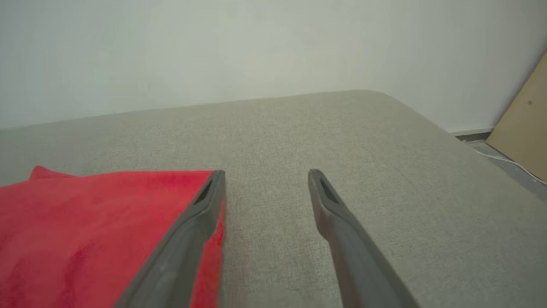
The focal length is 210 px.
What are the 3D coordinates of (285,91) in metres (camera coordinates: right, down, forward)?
(0.037, -0.176, 0.607)

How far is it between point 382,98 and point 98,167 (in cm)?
50.1

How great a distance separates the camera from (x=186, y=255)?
66 mm

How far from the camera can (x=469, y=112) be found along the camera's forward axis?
30.93 inches

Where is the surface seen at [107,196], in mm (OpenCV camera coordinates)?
(-155, 41, 193)

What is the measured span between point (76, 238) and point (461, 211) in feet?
1.16

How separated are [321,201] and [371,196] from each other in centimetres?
15.8

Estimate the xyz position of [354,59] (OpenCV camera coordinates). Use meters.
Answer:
(0.231, -0.262, 0.586)

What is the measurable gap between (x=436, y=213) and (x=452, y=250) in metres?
0.04

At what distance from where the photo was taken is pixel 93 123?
35.5 cm

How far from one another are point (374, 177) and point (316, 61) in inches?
17.13

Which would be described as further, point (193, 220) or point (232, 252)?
point (232, 252)

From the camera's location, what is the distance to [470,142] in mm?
871

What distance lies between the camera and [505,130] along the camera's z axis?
80.8 cm

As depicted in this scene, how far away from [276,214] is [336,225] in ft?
0.43

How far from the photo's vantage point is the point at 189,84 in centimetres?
55.0

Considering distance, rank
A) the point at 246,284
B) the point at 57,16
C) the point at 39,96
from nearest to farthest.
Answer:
the point at 246,284 < the point at 57,16 < the point at 39,96

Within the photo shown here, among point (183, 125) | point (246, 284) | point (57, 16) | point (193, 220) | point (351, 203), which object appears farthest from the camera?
point (57, 16)

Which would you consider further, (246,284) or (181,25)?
(181,25)

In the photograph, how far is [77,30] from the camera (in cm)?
43.5

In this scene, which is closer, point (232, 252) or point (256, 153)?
point (232, 252)

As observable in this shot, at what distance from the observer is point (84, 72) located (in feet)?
1.60

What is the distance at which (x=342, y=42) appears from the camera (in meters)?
0.55
